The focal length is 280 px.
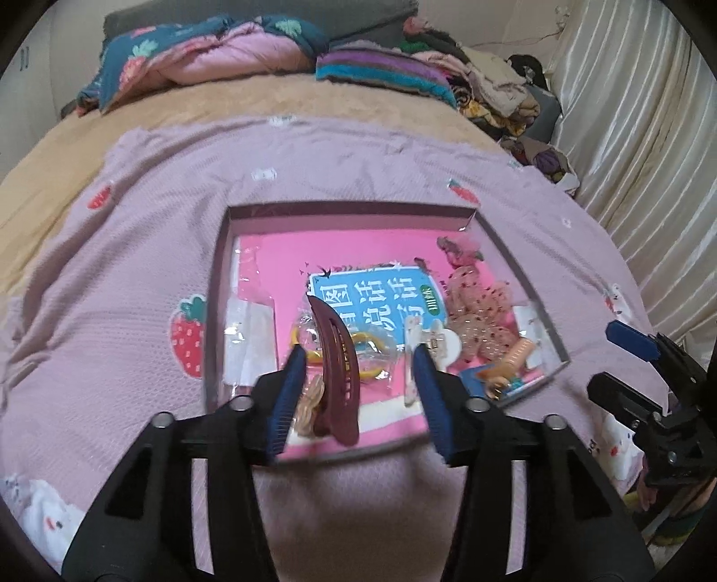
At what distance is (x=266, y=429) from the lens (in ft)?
0.219

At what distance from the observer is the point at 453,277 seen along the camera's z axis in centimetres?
24.3

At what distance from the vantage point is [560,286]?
0.322 meters

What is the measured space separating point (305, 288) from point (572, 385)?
30.9 centimetres

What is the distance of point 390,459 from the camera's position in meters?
0.167

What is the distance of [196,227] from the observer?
25.2 centimetres

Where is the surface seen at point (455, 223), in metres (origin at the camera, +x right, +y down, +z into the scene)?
(0.128, -0.081, 0.338)

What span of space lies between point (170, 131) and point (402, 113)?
2.017ft

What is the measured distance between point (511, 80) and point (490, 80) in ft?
0.576

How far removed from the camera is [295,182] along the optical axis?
0.332 metres

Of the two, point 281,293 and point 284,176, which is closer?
point 281,293

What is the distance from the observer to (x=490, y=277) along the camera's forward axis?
0.306m

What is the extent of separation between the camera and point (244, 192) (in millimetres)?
301

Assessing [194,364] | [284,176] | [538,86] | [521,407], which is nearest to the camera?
[194,364]

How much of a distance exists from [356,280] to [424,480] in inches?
7.21

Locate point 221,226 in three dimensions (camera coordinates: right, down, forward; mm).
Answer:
(-125, -54, 227)

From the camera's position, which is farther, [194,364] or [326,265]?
[326,265]
